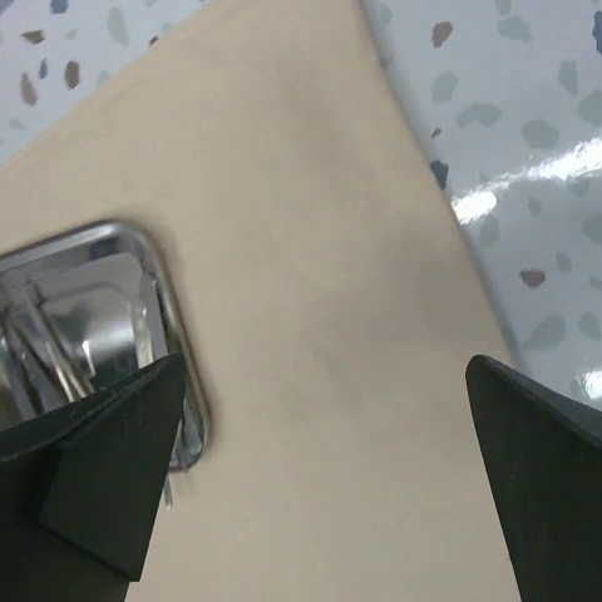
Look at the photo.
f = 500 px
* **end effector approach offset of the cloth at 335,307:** 3 in
